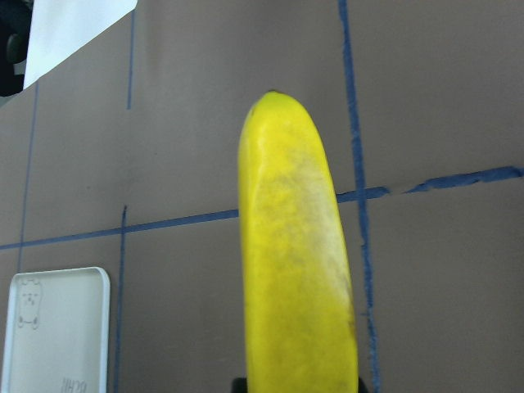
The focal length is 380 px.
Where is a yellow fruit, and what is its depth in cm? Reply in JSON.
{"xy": [300, 340], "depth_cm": 10.9}
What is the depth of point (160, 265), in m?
0.534
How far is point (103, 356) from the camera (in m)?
0.580
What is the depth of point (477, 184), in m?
0.305
